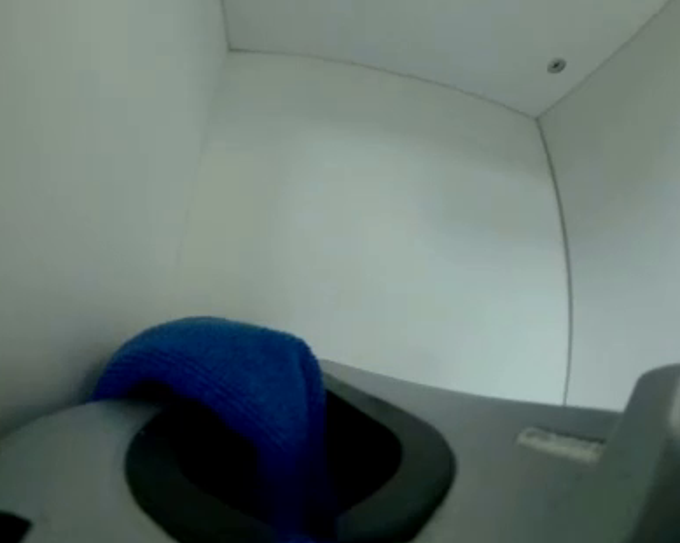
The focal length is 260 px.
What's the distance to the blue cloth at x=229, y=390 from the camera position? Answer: About 0.068 m
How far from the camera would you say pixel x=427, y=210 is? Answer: About 0.162 m
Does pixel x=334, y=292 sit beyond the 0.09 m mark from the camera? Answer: Yes
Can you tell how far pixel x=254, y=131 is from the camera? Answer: About 0.138 m
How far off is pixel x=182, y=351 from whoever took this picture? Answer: About 0.069 m
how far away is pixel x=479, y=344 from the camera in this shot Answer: About 0.164 m
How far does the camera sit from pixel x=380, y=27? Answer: About 0.127 m
